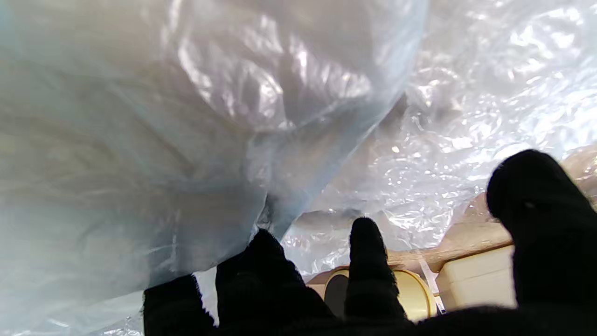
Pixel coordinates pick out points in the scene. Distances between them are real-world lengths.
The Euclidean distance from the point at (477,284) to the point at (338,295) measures 26.7 cm.
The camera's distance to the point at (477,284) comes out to 40.8 cm.
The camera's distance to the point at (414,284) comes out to 33.3 cm.
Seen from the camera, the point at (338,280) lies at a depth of 31.0 cm.
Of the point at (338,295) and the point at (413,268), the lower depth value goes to the point at (338,295).
